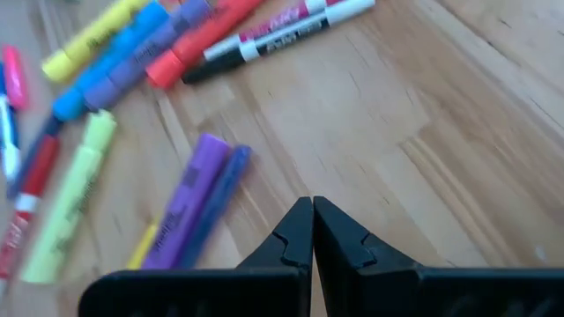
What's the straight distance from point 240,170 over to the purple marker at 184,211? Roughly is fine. 4 cm
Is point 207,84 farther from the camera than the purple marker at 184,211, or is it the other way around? point 207,84
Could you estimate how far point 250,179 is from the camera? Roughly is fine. 17 cm
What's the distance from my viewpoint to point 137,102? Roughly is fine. 22 cm
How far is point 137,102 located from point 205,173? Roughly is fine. 10 cm
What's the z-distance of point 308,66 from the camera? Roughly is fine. 18 cm
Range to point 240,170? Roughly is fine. 17 cm
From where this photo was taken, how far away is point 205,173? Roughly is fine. 16 cm
